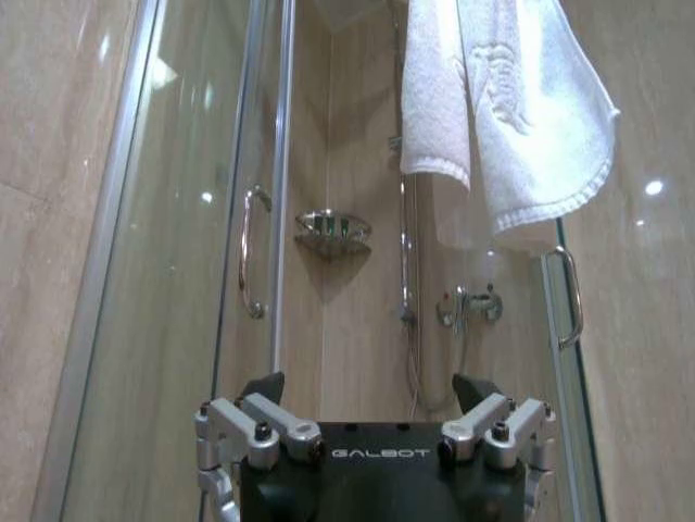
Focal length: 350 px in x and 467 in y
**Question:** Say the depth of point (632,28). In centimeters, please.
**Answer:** Close to 104.8cm.

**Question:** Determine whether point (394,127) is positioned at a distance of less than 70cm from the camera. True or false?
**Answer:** false

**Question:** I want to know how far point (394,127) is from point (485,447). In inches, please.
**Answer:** roughly 52.1in

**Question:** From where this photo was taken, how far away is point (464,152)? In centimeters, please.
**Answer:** 44.9cm, roughly.

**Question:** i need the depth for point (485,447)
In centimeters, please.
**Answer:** I'd say 12.5cm.

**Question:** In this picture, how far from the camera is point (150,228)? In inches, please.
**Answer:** Maybe 28.4in.

